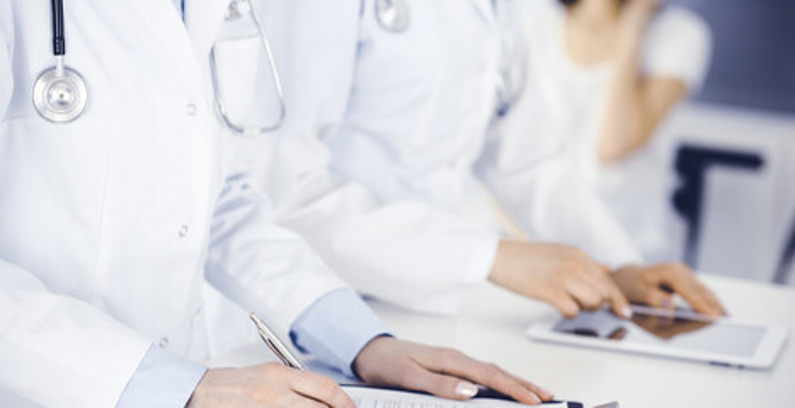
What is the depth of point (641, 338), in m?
1.755
